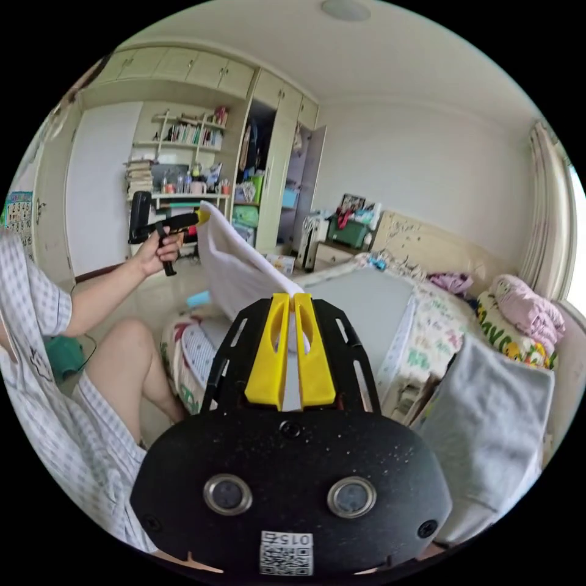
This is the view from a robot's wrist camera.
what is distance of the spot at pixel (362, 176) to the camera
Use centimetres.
About 278.3 cm.
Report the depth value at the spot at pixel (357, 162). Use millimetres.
About 2736 mm.
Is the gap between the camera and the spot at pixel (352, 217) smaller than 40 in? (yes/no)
No.
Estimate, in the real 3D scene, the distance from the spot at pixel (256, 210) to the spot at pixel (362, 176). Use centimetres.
About 230.0 cm.
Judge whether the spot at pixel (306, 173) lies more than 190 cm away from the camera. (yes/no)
Yes.
